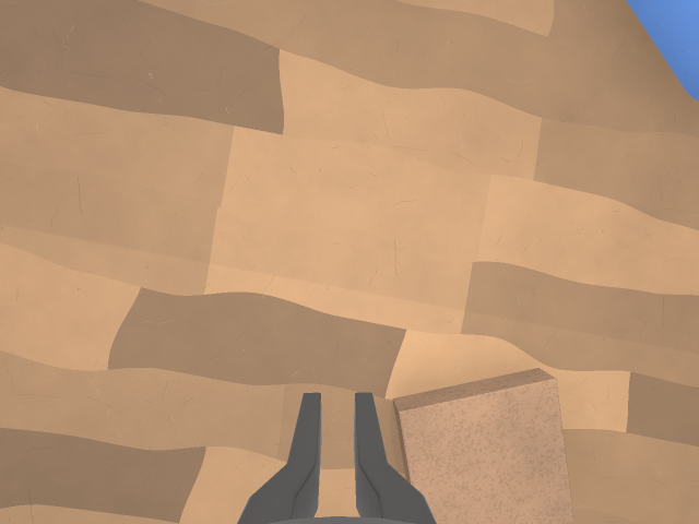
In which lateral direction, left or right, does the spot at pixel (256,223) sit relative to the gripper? Left
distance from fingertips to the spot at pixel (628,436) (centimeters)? 27 cm
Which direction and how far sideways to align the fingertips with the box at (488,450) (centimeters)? Right: 10 cm
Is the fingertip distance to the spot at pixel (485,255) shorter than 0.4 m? Yes
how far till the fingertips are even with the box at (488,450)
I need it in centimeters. 8 cm
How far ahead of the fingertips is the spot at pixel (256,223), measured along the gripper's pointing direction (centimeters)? 14 cm
